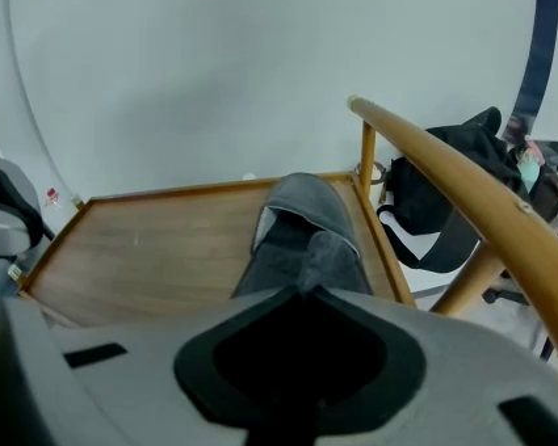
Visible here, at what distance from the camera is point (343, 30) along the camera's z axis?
300 millimetres

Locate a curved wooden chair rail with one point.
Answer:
[499,235]

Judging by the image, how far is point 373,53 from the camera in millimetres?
326

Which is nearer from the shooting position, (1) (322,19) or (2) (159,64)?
(1) (322,19)

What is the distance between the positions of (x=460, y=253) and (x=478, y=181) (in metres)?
0.327

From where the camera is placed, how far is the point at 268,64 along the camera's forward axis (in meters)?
0.369

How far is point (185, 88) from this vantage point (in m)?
0.409

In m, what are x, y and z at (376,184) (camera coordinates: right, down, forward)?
(0.250, -0.096, 0.471)

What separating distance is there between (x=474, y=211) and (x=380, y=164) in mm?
473

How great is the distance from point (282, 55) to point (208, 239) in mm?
411

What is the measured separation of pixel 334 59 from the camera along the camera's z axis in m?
0.350

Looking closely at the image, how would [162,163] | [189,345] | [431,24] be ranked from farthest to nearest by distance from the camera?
[162,163], [431,24], [189,345]

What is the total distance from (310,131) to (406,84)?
0.940 feet

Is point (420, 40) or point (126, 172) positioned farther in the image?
point (126, 172)

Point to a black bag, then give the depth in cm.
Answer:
[418, 203], 47.8 cm

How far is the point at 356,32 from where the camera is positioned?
298mm

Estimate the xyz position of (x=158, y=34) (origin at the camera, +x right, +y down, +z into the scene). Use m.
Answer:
(-0.302, -0.416, 0.312)

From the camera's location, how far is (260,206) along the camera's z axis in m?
0.323

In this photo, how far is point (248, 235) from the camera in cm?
28.5

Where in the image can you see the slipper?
(307, 226)
